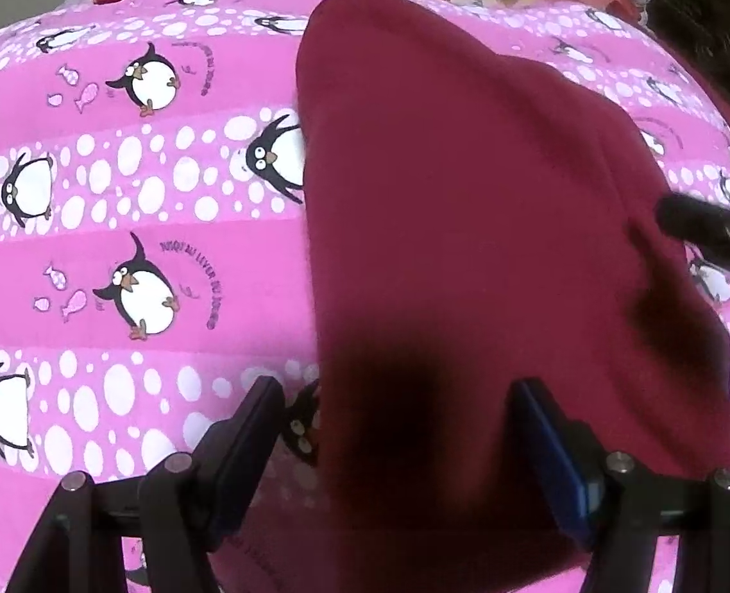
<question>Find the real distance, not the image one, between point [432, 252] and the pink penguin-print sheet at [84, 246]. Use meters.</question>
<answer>0.196 m.</answer>
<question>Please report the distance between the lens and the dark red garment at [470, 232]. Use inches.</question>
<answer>5.2 in.</answer>
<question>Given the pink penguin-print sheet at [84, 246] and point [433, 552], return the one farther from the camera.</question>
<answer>The pink penguin-print sheet at [84, 246].</answer>
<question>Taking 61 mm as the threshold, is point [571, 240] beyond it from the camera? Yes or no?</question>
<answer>Yes.</answer>
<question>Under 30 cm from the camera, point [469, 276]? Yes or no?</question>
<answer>Yes.</answer>
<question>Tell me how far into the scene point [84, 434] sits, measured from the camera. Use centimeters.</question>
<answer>14.6 cm.</answer>
